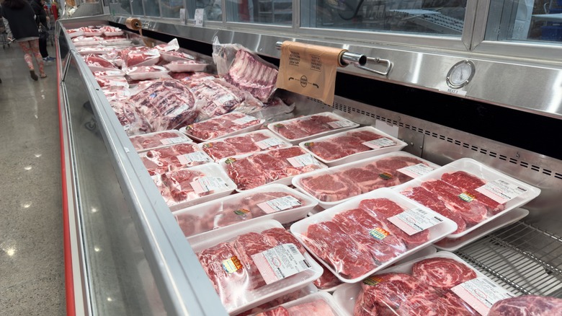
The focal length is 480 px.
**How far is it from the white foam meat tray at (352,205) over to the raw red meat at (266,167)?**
About 31.8 centimeters.

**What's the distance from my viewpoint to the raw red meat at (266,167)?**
About 139.3 centimeters.

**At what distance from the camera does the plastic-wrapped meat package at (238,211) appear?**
About 116.4 centimeters.

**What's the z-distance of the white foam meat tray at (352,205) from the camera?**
About 117.9 centimeters.

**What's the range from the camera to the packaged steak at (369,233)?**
About 106.4 centimeters.

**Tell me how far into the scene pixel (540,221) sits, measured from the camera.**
About 111.1 centimeters.

